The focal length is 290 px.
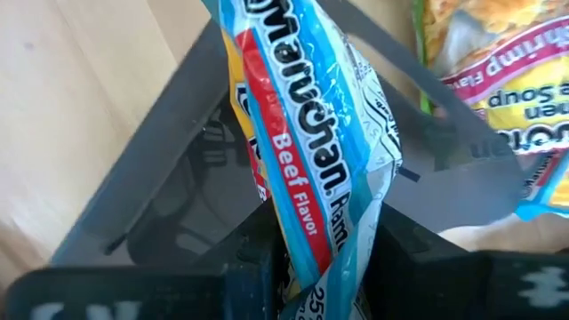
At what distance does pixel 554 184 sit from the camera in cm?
16.3

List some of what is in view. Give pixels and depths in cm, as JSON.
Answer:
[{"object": "light-blue Maruchan beef packet", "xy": [306, 133], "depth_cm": 6.6}]

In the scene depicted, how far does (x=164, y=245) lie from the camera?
190 mm

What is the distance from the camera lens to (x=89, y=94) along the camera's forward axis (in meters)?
0.172

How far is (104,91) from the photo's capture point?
172mm

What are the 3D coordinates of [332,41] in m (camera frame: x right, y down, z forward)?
(0.011, -0.027, 0.067)

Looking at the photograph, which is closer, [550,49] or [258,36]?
[258,36]

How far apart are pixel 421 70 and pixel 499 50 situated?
0.118 feet

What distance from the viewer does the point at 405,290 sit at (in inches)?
2.38

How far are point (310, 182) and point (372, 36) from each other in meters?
0.140

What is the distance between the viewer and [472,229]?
0.678 feet

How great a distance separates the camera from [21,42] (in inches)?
6.44

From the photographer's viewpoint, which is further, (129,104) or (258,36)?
(129,104)

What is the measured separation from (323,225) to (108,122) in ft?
0.535

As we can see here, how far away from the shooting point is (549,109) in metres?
0.144

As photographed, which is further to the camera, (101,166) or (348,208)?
(101,166)

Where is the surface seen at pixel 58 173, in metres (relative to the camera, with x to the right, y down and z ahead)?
(-0.141, 0.009, 0.179)
